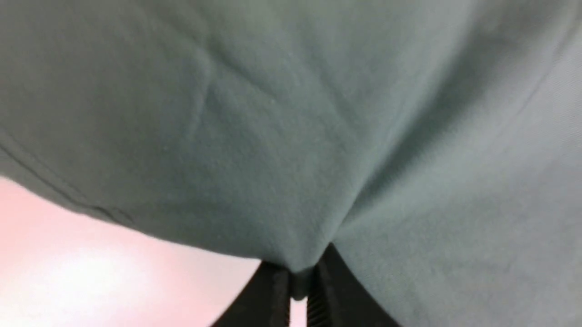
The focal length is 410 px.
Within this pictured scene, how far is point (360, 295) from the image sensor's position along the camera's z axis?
86 mm

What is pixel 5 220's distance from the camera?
0.620ft

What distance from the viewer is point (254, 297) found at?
8.4 centimetres

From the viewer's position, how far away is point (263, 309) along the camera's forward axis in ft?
0.260

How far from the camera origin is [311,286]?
0.336ft

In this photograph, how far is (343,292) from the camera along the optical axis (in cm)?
8.6

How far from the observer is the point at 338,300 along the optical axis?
3.27 inches
